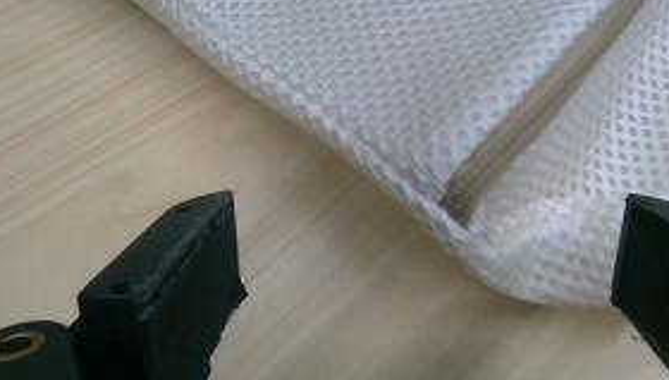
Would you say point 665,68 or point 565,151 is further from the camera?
point 665,68

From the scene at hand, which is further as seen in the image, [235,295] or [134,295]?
[235,295]

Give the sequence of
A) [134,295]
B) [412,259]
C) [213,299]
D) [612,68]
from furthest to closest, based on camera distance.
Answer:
[612,68] > [412,259] > [213,299] > [134,295]

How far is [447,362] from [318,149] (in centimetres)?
7.4

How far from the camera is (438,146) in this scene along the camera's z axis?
0.132 metres

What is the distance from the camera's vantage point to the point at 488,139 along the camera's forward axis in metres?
0.138

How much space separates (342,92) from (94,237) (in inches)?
3.14

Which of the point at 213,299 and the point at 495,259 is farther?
the point at 495,259

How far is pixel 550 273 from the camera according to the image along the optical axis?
11.7 cm

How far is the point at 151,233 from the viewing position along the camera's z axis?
8.2cm

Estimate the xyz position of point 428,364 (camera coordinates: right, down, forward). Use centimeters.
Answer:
(2.4, 4.4, 12.8)

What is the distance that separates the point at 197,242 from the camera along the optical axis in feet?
0.264

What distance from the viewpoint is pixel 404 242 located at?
0.146m

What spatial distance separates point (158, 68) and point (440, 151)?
0.104 meters

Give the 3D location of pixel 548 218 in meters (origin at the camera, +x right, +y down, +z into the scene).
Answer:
(0.050, 0.007, 0.116)

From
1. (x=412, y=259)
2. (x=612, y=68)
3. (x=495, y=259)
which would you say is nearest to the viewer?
(x=495, y=259)

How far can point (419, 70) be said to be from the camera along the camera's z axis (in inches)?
6.03

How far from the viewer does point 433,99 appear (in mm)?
145

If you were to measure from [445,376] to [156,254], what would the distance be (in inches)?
3.26

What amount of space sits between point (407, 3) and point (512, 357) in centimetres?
11.4

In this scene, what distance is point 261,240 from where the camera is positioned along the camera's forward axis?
0.147 m

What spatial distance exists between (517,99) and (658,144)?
4.9cm

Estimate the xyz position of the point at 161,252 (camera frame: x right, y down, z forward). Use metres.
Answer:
(-0.024, 0.009, 0.075)
